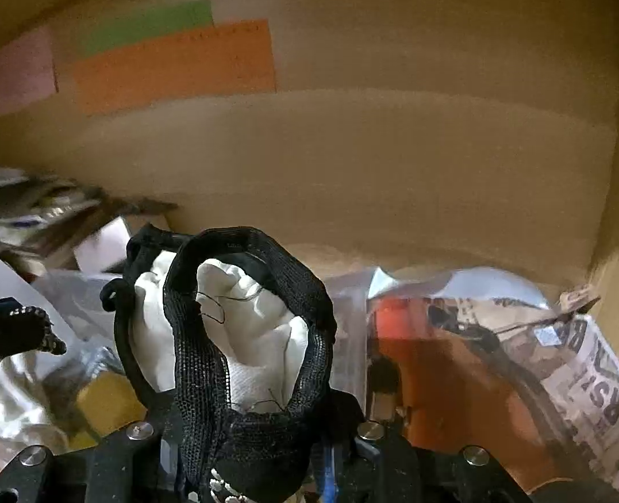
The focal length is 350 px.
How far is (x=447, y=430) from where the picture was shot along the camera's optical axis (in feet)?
0.691

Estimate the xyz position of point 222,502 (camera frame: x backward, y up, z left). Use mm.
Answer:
(-74, -66, 20)

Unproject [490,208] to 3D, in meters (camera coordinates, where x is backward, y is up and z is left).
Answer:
(-0.285, 0.039, -0.162)

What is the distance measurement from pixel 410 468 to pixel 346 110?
10.21 inches

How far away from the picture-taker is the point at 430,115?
0.260 meters

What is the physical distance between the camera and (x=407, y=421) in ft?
0.721

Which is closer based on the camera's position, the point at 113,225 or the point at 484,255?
the point at 113,225

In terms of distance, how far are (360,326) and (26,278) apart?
301 mm

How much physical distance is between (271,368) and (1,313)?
13.3 cm

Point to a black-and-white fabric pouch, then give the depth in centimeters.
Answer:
(243, 334), 9.8 centimeters

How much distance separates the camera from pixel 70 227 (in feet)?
0.900

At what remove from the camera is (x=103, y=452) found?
6.1 cm

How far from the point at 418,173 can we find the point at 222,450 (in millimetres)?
263

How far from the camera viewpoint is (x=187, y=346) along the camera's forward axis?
8.3 cm

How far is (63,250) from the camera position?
0.273m

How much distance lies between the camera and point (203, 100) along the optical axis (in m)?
0.280

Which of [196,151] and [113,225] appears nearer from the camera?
[113,225]

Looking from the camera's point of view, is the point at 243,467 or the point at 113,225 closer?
the point at 243,467
